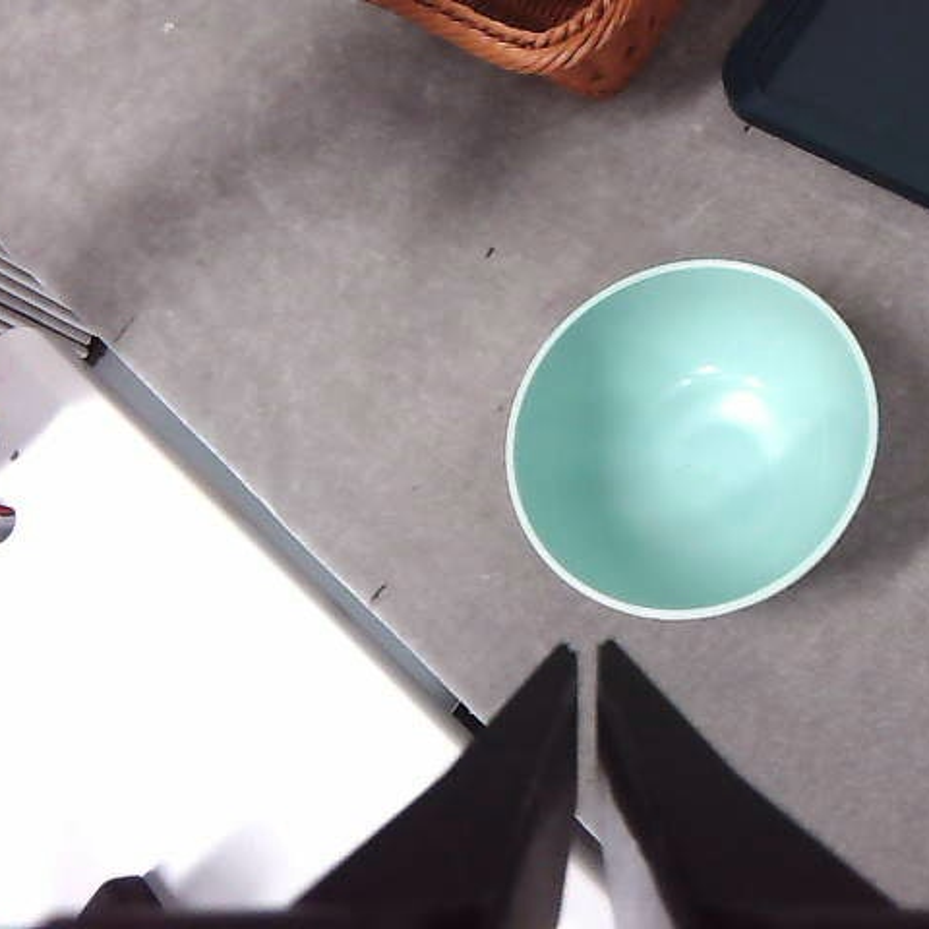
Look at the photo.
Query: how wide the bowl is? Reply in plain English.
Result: I'd say 0.119 m.
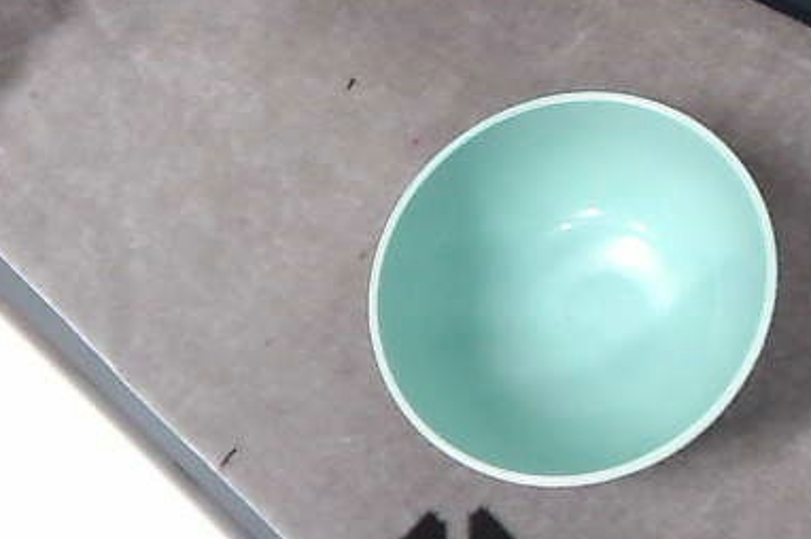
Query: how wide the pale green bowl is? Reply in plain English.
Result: I'd say 0.119 m.
